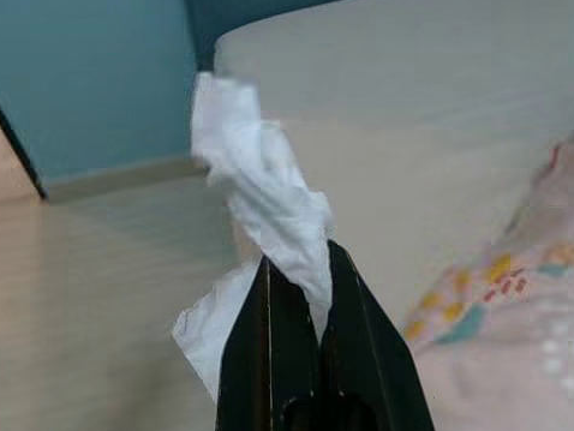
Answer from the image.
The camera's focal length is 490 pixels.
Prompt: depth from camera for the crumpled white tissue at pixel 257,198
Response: Roughly 3.2 inches.

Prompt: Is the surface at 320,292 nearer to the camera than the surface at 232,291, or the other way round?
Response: The nearer one is the surface at 320,292.

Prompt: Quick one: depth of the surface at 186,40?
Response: Maybe 38.9 inches.

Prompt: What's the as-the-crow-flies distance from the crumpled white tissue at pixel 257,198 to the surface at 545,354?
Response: Roughly 8.8 inches.

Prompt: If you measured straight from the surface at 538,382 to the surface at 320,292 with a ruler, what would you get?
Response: It comes to 8.3 inches.

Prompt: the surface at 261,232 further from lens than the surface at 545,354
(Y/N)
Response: N

